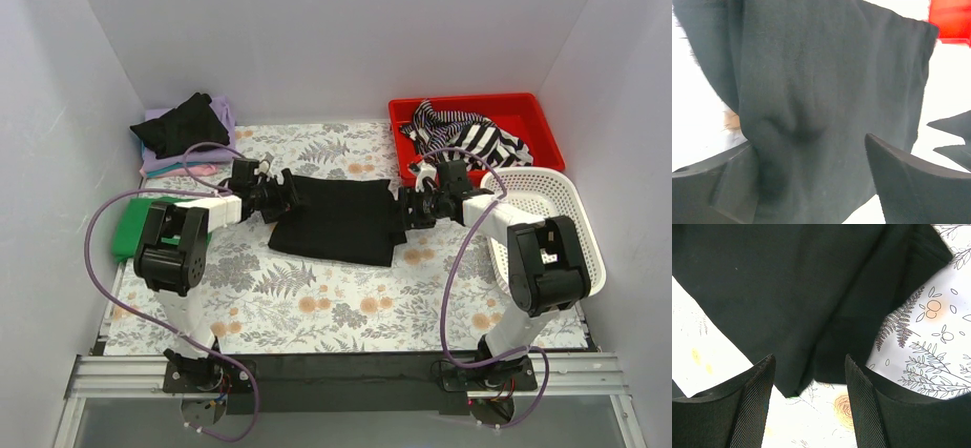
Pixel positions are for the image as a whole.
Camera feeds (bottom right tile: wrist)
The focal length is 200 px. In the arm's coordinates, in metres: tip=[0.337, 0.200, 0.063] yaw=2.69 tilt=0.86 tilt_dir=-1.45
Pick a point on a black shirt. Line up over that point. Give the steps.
Black shirt: at (791, 286)
Going straight down, the gripper lands at: (834, 346)
Error right in the picture ≈ -0.048 m
Error up in the picture ≈ 0.057 m
Picture right, in the arm's axes = (cos(yaw), sin(yaw)) = (cos(2.69), sin(2.69)) = (-0.900, 0.436)
Picture up, in the arm's axes = (-sin(yaw), cos(yaw)) = (-0.436, -0.900)
Move = error right * picture right + error up * picture up = -0.048 * (-0.900, 0.436) + 0.057 * (-0.436, -0.900) = (0.018, -0.072) m
Goal = tip + move = (0.337, 0.200) + (0.018, -0.072) = (0.355, 0.128) m
Distance to move = sqrt(0.018^2 + (-0.072)^2) = 0.074 m
Lined up before the move (within 0.02 m)? 0.074 >= 0.02, so no
